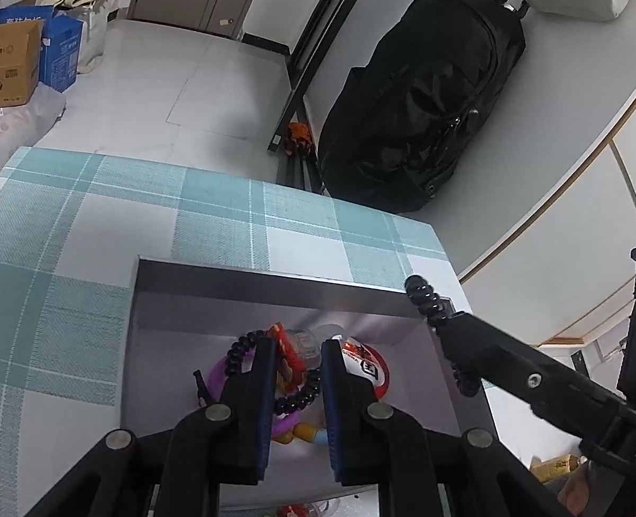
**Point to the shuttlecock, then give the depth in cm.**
no shuttlecock visible

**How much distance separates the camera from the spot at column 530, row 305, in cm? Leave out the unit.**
64.4

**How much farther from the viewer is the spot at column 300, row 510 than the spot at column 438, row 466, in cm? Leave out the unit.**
5.6

